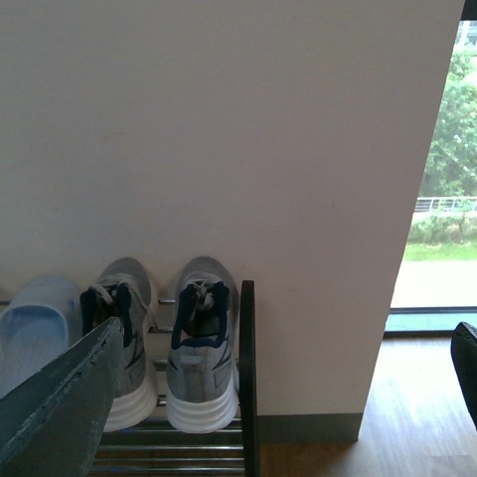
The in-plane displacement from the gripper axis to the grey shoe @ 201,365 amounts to 7 cm left and 28 cm down.
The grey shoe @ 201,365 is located 38 cm from the end effector's fingertips.
